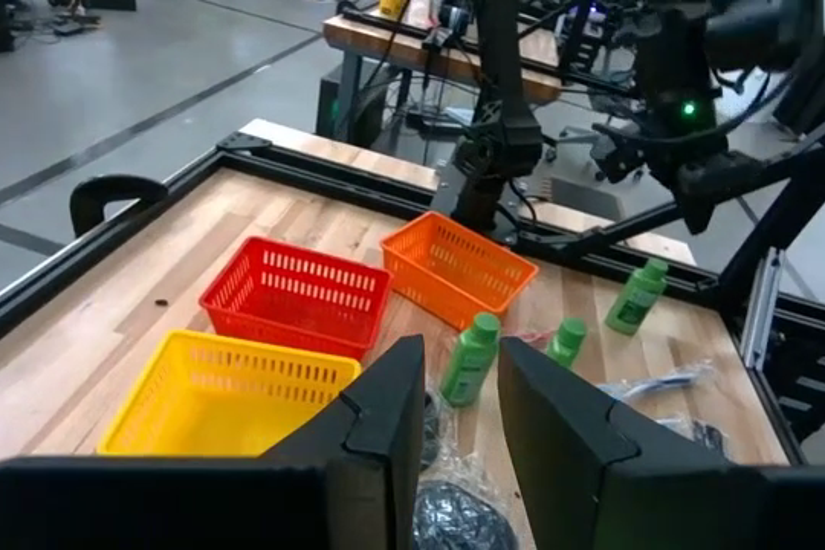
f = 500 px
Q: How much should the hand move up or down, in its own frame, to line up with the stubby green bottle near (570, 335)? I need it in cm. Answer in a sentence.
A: The gripper's vertical error to the stubby green bottle near (570, 335), expressed in its own frame, is 13.4 centimeters down.
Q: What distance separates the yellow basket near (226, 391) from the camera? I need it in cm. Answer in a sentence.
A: The yellow basket near (226, 391) sits about 40.5 centimeters away.
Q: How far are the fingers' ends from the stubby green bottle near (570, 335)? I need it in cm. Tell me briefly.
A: 34.0 centimeters.
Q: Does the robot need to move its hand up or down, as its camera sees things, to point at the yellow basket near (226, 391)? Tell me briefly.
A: Direction: down.
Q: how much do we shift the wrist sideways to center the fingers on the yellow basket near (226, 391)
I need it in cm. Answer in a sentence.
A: That's 16.6 centimeters left.
